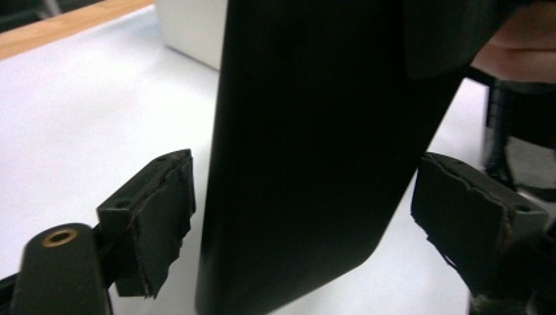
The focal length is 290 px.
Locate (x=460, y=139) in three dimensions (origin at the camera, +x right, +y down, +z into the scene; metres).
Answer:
(0.209, -0.021, 0.323)

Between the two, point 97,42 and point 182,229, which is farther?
point 97,42

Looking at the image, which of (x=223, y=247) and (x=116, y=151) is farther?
(x=116, y=151)

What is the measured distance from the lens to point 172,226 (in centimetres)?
8.4

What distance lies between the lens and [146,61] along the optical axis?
1.126 feet

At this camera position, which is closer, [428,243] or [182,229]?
[182,229]

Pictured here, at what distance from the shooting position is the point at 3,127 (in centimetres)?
25.1

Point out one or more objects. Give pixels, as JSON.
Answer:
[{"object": "case", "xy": [308, 143]}]

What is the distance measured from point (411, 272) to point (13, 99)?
39.0 centimetres

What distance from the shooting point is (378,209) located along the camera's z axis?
0.108 meters

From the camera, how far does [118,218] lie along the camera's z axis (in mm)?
64

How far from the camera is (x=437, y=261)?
0.725 ft

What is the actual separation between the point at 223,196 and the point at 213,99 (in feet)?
0.866

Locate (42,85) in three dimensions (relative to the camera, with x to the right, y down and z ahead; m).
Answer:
(-0.244, -0.074, 0.292)

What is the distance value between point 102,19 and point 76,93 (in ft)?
0.614

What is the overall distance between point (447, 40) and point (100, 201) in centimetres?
24.2

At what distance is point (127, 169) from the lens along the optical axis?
0.239 metres

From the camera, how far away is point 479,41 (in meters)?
0.061
